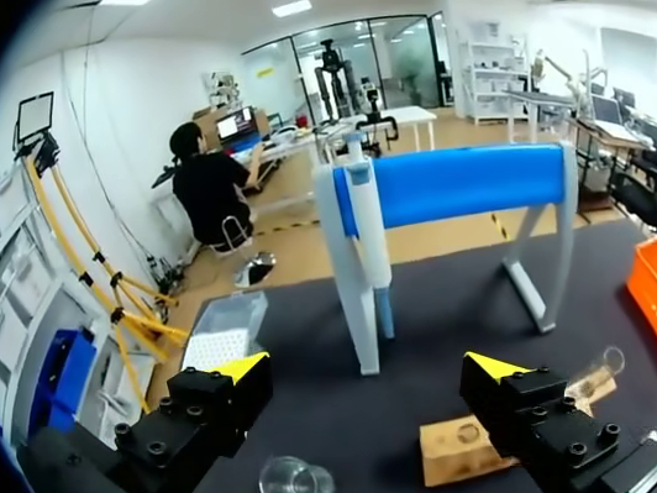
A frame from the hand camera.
What's the distance from my viewpoint to the pipette @ (369,250) in m? Round it.
0.2 meters or so.
camera distance: the blue stand @ (451,184) less than the surface at (289,235)? True or false?
True.
Report the depth value at the surface at (148,171). Report lengths in m. Round it.
The depth is 2.2 meters.
